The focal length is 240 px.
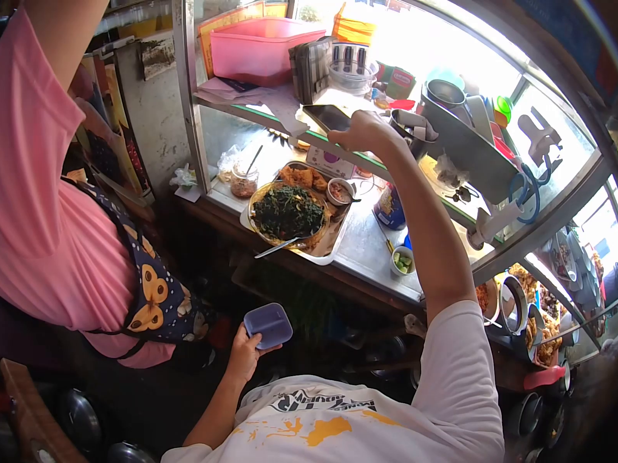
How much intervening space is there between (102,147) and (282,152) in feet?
2.132

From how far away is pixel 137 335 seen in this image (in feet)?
1.189

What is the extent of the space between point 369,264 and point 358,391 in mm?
380

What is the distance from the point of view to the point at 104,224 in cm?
27.6

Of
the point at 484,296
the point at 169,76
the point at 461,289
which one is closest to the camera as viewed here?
the point at 461,289

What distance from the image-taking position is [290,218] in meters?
0.629

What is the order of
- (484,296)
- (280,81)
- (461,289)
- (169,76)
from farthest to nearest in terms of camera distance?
(484,296), (169,76), (280,81), (461,289)

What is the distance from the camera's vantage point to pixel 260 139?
34.23 inches

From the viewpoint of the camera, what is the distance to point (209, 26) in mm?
331

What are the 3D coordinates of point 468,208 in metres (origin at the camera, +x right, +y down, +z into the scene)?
(0.321, -0.043, 0.397)

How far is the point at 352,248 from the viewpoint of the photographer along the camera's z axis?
2.321 feet

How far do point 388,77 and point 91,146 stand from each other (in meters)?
1.000

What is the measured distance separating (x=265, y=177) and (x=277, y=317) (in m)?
0.453

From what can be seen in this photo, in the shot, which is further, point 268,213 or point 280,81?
point 268,213

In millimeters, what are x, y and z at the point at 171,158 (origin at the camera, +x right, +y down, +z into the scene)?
(-474, -254, 700)

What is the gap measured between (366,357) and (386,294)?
69.3cm

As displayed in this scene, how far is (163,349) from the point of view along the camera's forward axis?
0.451 metres

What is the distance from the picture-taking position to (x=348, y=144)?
32.6 centimetres

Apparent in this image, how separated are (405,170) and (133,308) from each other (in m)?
0.495

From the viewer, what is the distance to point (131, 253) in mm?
331

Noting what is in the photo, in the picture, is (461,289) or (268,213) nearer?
(461,289)

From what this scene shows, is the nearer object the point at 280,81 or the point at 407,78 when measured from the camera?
the point at 280,81

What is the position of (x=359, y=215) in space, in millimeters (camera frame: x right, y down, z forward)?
(169, -52, 776)
